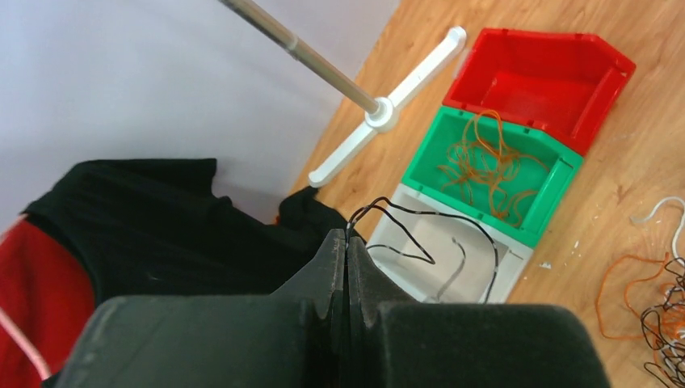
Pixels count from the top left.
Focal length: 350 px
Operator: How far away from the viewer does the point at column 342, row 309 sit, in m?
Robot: 0.077
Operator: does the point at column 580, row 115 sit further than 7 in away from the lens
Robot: yes
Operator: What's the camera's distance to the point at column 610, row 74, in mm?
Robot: 395
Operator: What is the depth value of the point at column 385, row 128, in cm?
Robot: 61.9
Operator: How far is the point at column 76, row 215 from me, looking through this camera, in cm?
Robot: 36.8
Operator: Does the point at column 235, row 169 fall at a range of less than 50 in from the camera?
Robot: yes
